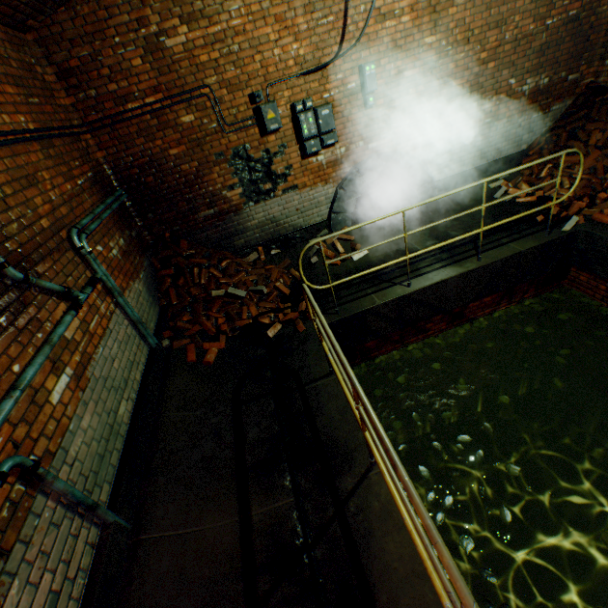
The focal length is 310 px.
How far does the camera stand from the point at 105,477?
2653 mm

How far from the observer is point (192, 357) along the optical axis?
174 inches

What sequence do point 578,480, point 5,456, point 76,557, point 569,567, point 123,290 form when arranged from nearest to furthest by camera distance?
point 5,456 → point 76,557 → point 123,290 → point 569,567 → point 578,480

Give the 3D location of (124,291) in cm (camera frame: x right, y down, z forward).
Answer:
(-241, -16, 414)

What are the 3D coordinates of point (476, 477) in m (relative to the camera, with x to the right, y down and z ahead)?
(3.82, 3.84, 6.82)

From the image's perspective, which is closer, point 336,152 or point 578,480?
point 336,152

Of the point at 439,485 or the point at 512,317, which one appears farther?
the point at 439,485

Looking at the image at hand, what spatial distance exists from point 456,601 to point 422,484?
6.40 meters

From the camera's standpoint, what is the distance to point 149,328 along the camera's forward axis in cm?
447

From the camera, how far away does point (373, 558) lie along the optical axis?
2.39 metres

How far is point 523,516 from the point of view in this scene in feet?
20.6

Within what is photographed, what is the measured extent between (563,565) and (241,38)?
10.4 metres

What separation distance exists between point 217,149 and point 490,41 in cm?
514

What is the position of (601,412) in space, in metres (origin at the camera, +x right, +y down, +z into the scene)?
(5.80, 2.12, 6.01)

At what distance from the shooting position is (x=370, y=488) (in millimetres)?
2790

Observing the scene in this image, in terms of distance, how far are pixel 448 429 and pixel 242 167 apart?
7.24 meters

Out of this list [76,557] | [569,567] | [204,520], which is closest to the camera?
[76,557]

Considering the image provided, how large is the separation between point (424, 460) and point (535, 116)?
25.5 ft

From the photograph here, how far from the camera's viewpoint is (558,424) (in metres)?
6.96

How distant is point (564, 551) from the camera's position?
5717 mm

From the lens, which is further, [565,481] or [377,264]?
[565,481]

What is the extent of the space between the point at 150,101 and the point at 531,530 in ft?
33.8

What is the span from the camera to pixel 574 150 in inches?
175
